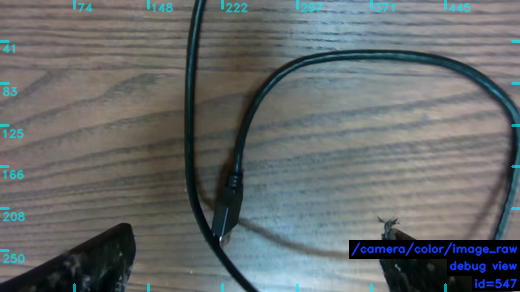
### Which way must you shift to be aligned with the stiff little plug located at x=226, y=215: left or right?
left

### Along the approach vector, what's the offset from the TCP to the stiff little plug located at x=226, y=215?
3.8 centimetres

